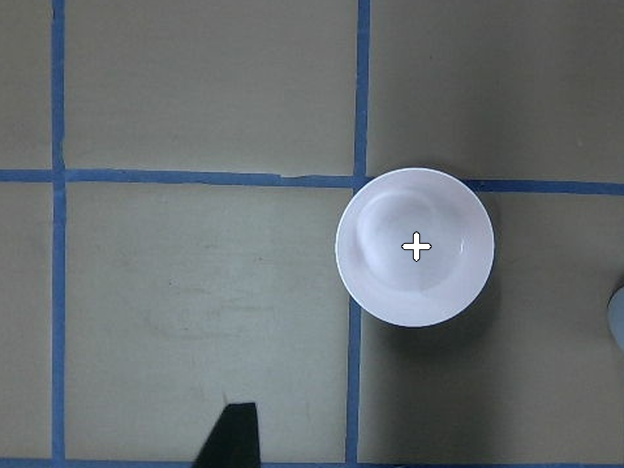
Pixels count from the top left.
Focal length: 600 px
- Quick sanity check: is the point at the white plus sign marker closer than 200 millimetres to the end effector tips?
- nope
